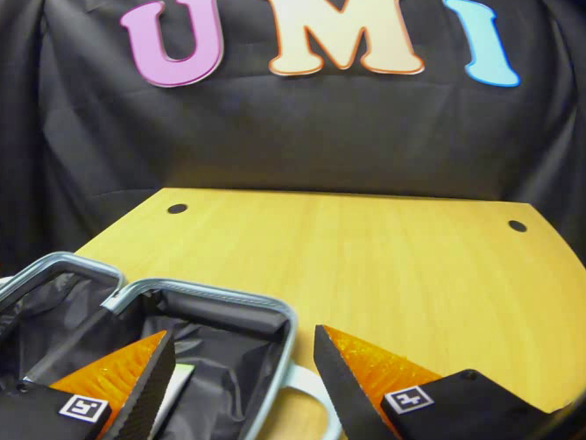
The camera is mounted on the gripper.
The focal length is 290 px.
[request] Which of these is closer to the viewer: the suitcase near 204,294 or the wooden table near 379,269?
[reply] the suitcase
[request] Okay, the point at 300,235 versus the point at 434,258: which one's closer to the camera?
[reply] the point at 434,258
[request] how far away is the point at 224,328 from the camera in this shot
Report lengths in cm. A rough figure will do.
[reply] approximately 34 cm
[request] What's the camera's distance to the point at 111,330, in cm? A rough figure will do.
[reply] approximately 27 cm
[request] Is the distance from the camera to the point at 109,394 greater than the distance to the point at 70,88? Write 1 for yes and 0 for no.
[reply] 0
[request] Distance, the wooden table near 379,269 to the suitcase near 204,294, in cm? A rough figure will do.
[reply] approximately 29 cm
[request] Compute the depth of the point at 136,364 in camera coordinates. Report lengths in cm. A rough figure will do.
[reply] approximately 10 cm
